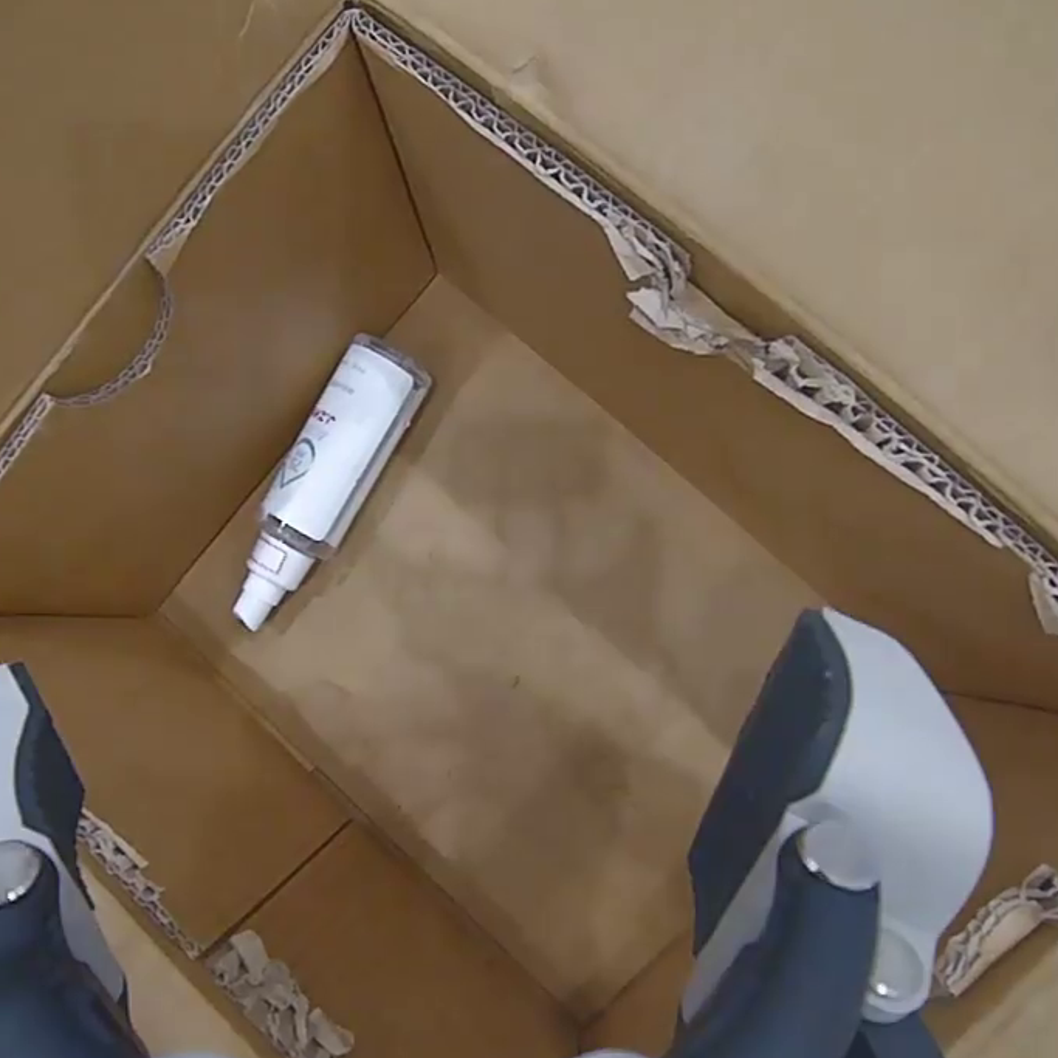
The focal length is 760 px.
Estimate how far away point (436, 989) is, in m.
0.28
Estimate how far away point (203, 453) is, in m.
0.31
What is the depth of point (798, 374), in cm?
18.4
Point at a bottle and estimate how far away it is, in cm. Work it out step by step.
Position in the image: (327, 470)
Edges: (240, 624), (399, 350)
Size in the image = sqrt((399 - 240)^2 + (624 - 350)^2) = 317 px
True size ≈ 14.0 cm
Depth = focal length * true size / size in the image = 760 * 14.0 / 317 = 33.6 cm
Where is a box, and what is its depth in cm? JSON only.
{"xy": [863, 78], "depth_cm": 16.6}
